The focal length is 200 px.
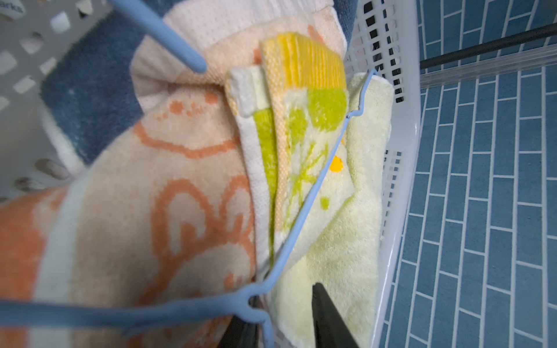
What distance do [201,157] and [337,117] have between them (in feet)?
0.278

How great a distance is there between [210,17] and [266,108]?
3.4 cm

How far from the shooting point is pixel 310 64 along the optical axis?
8.7cm

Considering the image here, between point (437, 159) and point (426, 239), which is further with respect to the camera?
point (437, 159)

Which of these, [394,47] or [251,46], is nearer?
[251,46]

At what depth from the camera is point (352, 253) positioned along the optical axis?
0.155m

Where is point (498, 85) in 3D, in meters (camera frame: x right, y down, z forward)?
(0.608, -0.249, 0.546)

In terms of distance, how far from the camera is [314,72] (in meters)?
0.092

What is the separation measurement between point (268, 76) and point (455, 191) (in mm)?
653

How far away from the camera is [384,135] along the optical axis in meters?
0.188

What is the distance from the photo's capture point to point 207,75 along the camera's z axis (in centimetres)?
7.1

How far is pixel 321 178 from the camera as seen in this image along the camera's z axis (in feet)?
0.361

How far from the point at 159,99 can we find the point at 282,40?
5.5cm

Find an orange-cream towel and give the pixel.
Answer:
(120, 211)

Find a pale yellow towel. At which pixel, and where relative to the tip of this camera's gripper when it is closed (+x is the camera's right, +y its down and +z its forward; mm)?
(347, 240), offset (52, -6, 61)

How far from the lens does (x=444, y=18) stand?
0.507 m

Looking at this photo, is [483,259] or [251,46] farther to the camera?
[483,259]

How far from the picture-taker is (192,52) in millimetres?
66

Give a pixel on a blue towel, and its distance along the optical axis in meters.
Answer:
[84,81], 0.076 meters

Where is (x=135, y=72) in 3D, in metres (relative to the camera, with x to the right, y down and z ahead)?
(-0.057, -0.039, 0.076)
